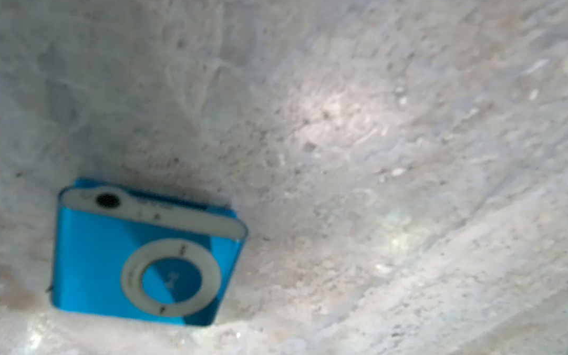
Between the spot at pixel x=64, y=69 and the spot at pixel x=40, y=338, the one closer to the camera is the spot at pixel x=64, y=69.
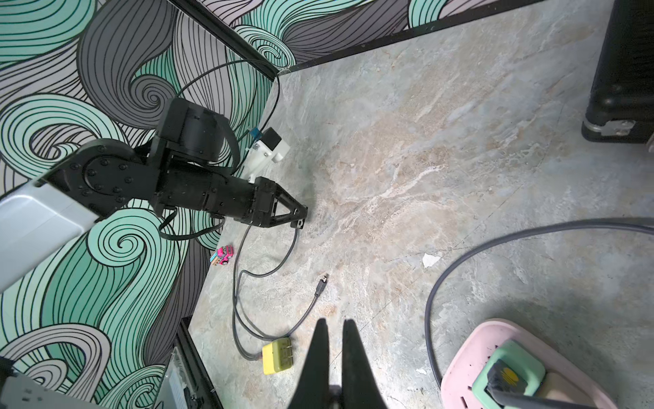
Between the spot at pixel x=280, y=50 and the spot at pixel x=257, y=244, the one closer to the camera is the spot at pixel x=257, y=244.
